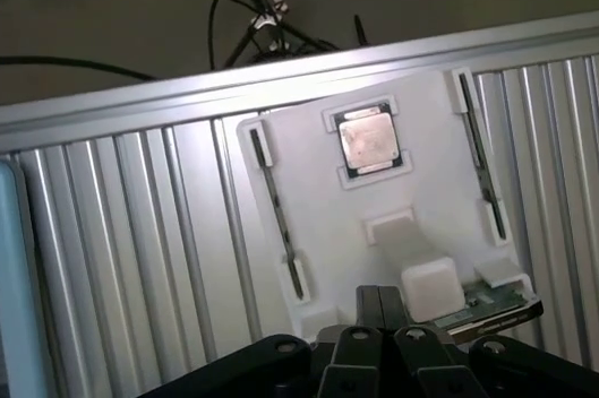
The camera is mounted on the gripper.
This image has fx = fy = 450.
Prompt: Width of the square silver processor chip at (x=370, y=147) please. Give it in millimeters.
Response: 42 millimeters.

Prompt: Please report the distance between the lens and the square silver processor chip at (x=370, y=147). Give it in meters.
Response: 0.347 meters.

